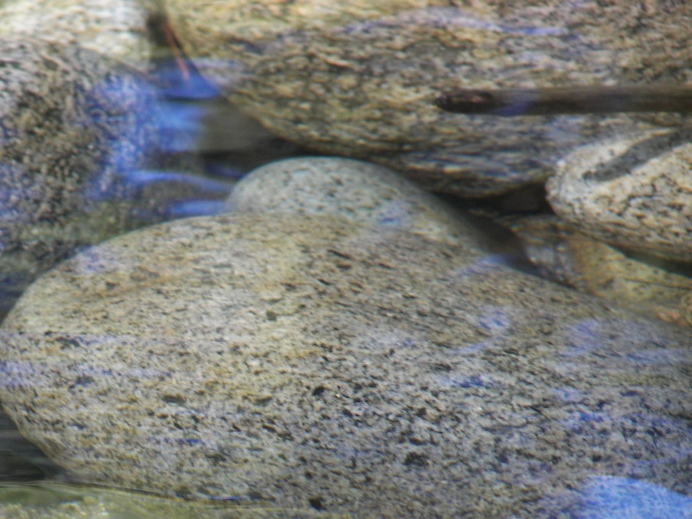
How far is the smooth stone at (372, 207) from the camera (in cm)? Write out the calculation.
Opposite edges: (227, 196), (485, 240)
Physical span ≈ 14.4 cm
Apparent span = √((485 - 227)² + (240 - 196)²) = 262 px
Focal length ≈ 11470 px
Distance from the camera = focal length · physical span / apparent span = 11470 · 14.4 / 262 = 630.4 cm
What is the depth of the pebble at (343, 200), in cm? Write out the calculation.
Opposite edges: (226, 200), (489, 244)
Physical span ≈ 14.6 cm
Apparent span = √((489 - 226)² + (244 - 200)²) = 267 px
Distance from the camera = focal length · physical span / apparent span = 11470 · 14.6 / 267 = 627.2 cm
